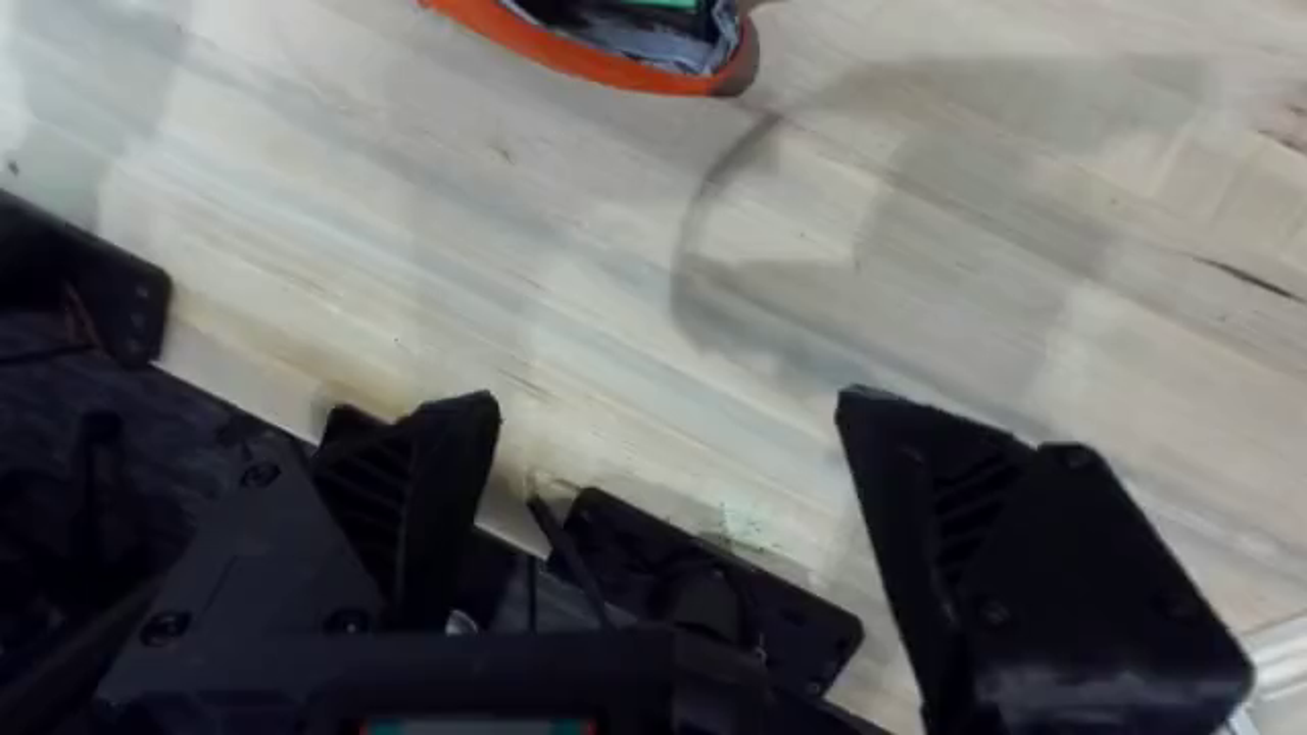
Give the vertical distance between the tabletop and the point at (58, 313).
16 millimeters
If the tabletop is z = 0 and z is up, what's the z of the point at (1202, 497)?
0 millimeters
